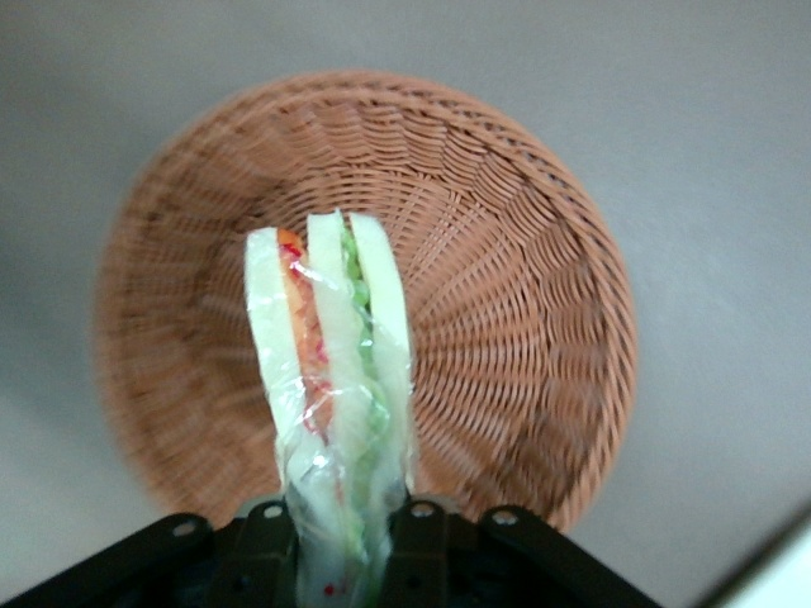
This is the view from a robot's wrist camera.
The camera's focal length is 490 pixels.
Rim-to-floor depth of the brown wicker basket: 4.4 cm
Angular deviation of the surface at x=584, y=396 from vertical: 28°
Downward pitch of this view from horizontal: 77°
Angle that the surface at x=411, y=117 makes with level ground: 58°
